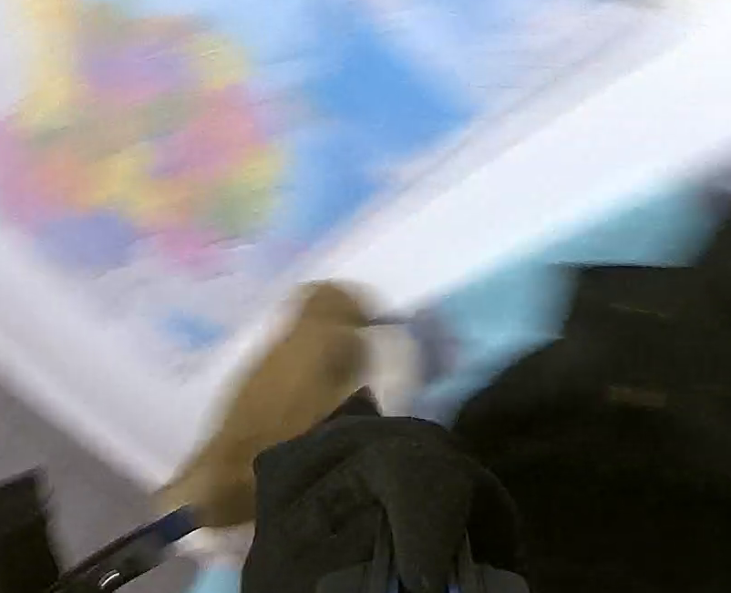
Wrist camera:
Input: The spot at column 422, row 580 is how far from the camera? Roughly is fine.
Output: Its depth is about 9 cm.
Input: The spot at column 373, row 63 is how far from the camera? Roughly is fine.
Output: Its depth is about 42 cm.
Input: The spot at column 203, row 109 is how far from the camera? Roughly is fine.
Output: Its depth is about 52 cm.
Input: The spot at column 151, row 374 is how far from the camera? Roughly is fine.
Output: Its depth is about 104 cm.
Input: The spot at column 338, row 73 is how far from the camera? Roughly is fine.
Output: Its depth is about 43 cm.
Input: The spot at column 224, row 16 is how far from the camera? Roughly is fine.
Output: Its depth is about 43 cm.
